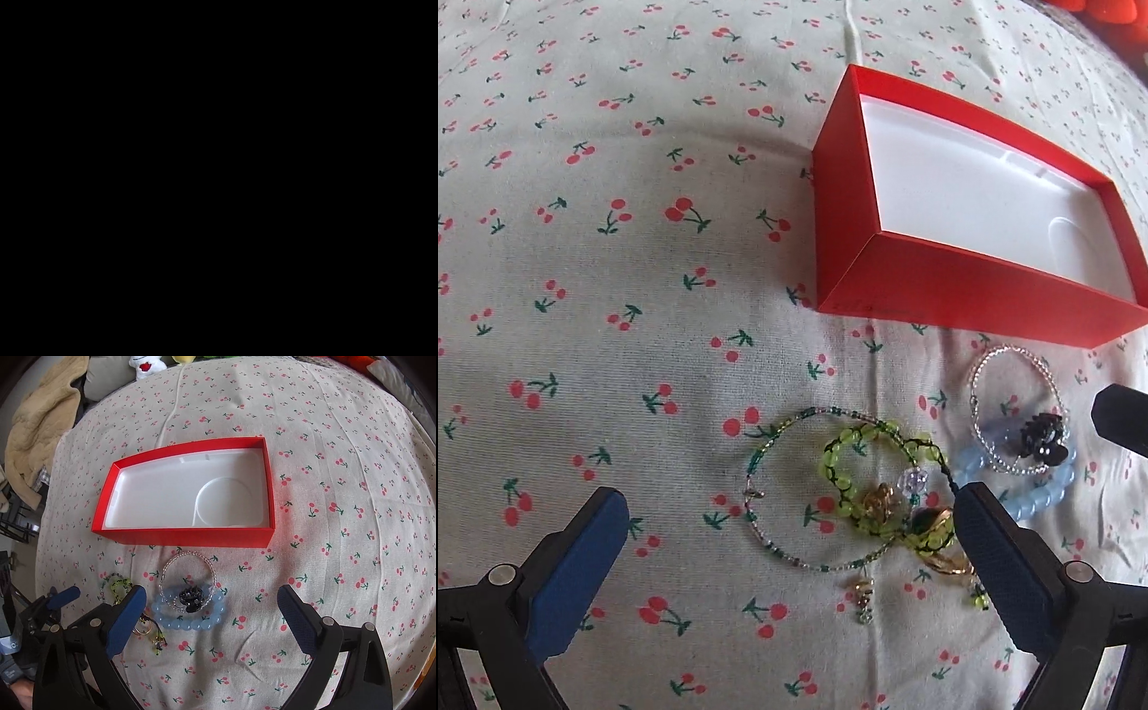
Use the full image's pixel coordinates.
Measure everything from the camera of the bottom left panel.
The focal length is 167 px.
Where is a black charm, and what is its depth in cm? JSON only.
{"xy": [190, 597], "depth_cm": 15.0}
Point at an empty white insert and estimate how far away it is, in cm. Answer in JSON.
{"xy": [174, 498], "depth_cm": 15.6}
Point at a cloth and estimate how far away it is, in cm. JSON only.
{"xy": [340, 491], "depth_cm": 14.5}
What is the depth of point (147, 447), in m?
0.224
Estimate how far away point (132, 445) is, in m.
0.238
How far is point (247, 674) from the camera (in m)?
0.118
